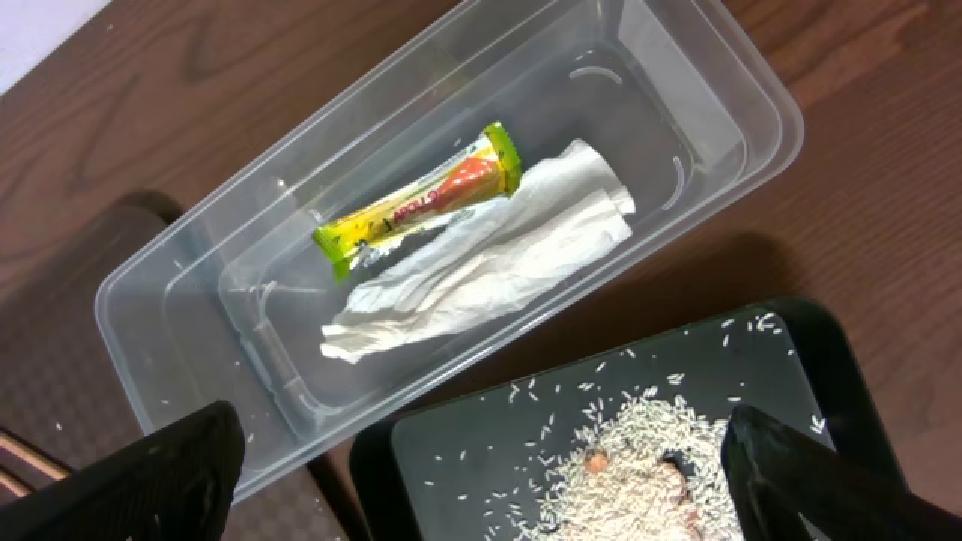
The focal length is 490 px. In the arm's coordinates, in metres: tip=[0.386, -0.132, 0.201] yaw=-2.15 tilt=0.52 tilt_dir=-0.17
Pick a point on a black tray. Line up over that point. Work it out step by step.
Black tray: at (789, 368)
Going straight down, the gripper lands at: (553, 339)
Error right in the picture: about 0.130 m
Error up in the picture: about -0.012 m
Picture right, in the arm's axes = (cos(yaw), sin(yaw)) = (cos(-2.15), sin(-2.15)) = (-0.547, -0.837)
Picture up, in the arm's axes = (-sin(yaw), cos(yaw)) = (0.837, -0.547)
Move = error right * picture right + error up * picture up = 0.130 * (-0.547, -0.837) + (-0.012) * (0.837, -0.547) = (-0.081, -0.102) m
New position = tip + move = (0.386, -0.132) + (-0.081, -0.102) = (0.305, -0.234) m
Length of the move = sqrt((-0.081)^2 + (-0.102)^2) = 0.130 m
Lined up to begin with (within 0.02 m)? 0.130 >= 0.02, so no
